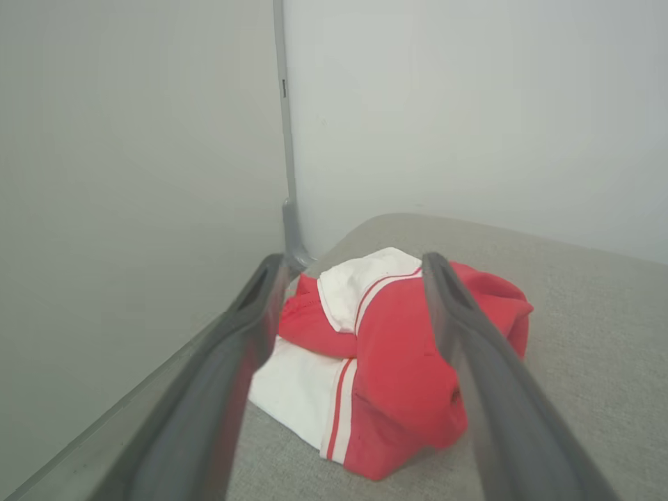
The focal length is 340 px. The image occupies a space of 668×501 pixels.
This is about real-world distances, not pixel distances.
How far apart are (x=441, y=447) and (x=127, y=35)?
611 millimetres

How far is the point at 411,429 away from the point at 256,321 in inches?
4.97

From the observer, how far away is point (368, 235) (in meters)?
0.49

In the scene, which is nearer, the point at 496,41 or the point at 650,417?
the point at 650,417

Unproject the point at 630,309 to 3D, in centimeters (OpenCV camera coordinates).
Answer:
(29.2, 5.9, 30.6)

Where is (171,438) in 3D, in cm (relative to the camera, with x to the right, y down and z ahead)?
(-2.7, 3.1, 5.8)

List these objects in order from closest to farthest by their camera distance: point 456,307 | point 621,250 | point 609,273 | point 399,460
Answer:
point 456,307 < point 399,460 < point 609,273 < point 621,250

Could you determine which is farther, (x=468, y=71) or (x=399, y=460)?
(x=468, y=71)

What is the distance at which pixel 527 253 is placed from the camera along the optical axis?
1.345 feet

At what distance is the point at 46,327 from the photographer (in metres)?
0.48

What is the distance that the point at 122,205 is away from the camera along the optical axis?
537mm

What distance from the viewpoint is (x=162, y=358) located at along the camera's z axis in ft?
2.21

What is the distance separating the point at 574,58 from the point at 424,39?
0.803 ft

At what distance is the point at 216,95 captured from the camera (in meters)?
0.63

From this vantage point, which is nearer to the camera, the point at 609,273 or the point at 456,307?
the point at 456,307

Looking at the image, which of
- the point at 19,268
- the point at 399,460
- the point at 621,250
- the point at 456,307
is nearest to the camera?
the point at 456,307

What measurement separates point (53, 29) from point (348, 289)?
468mm

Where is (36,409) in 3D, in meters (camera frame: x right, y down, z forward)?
(-0.415, 0.222, 0.498)

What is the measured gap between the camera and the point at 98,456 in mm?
559

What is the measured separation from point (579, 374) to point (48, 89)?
2.090 ft

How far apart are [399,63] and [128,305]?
635 millimetres

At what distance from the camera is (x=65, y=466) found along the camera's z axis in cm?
53.4

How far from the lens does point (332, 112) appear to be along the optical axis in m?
0.74
